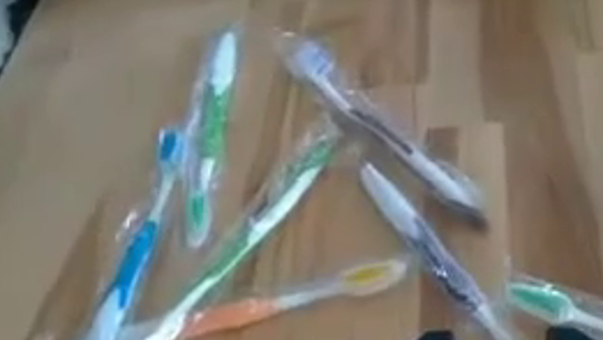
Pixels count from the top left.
* **the surface at 363,8 z-depth:** 0.51 m.
* **the surface at 125,204 z-depth:** 0.45 m.
* **the surface at 470,54 z-depth:** 0.45 m.
* **the surface at 310,322 z-depth:** 0.36 m.
* **the surface at 179,241 z-depth:** 0.42 m.
* **the surface at 467,84 z-depth:** 0.43 m.
* **the surface at 202,223 depth value:** 0.42 m.
